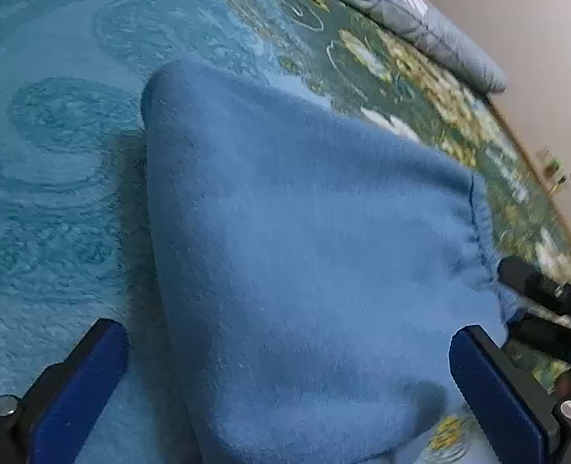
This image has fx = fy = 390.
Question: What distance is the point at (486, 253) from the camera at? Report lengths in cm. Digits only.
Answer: 21.8

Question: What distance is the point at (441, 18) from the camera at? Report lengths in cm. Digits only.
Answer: 69.7

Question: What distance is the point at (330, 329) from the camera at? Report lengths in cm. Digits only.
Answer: 11.1

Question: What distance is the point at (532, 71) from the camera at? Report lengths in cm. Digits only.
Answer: 170.6

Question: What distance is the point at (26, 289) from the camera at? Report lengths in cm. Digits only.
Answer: 9.6

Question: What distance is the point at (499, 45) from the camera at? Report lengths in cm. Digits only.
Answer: 183.4

